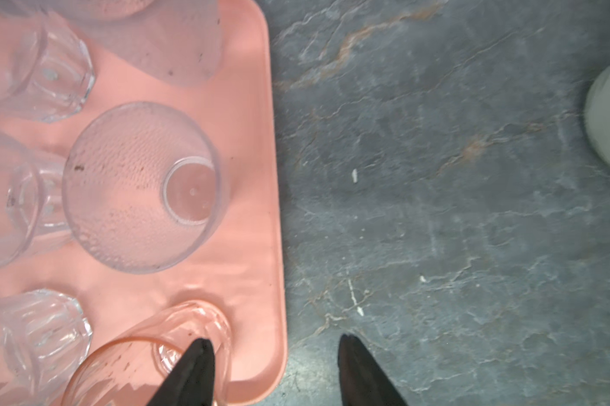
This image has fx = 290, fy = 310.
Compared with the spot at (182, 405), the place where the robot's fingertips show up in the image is higher.
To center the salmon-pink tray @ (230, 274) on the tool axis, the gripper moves 2.9 cm to the left and 5.9 cm down.
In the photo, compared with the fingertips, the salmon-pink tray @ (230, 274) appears higher.
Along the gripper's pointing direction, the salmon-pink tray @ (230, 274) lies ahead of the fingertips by 9.7 cm.
